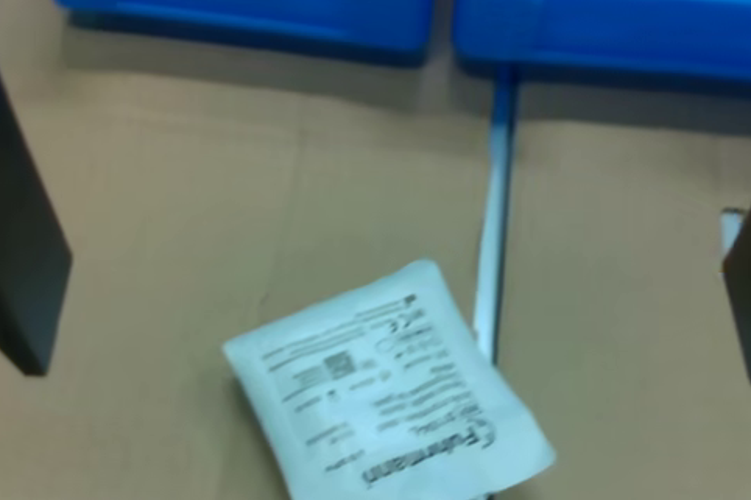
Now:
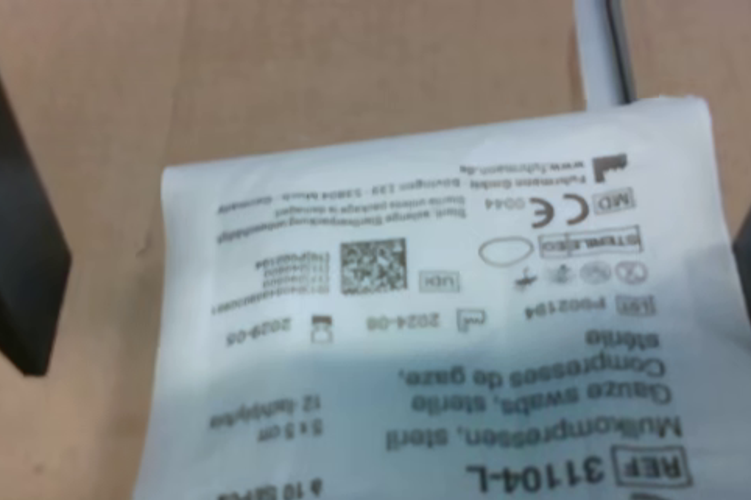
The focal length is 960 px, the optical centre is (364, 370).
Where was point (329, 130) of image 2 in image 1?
[350, 250]
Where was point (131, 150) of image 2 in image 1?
[254, 245]
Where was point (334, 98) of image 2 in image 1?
[355, 234]
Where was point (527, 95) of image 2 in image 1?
[447, 248]
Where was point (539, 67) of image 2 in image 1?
[456, 234]
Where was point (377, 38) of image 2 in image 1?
[381, 203]
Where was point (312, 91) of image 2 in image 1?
[345, 227]
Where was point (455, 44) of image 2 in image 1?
[419, 214]
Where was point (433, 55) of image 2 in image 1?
[407, 218]
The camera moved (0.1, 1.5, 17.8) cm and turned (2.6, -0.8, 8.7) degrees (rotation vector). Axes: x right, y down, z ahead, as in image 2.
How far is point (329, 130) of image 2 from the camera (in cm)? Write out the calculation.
In image 1: (350, 250)
Lens distortion: small
Corrected for the turn = (350, 250) rotated by (-2.6, 0.8, -8.7) degrees = (349, 296)
Shift in y = 296 - 130 = 166 px
Pixels from centre = 296 - 370 = -74 px
Depth = (focal length * move down - pixels from centre * move ahead) / shift = (960 * 1.5 - (-74) * 17.8) / 166 = (1440 - (-1317.2)) / 166 = 2757.2 / 166 = 16.6 cm
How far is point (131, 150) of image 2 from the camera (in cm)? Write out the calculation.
In image 1: (254, 245)
Lens distortion: small
Corrected for the turn = (254, 245) rotated by (-2.6, 0.8, -8.7) degrees = (254, 306)
Shift in y = 306 - 150 = 156 px
Pixels from centre = 306 - 370 = -64 px
Depth = (focal length * move down - pixels from centre * move ahead) / shift = (960 * 1.5 - (-64) * 17.8) / 156 = (1440 - (-1139.2)) / 156 = 2579.2 / 156 = 16.5 cm
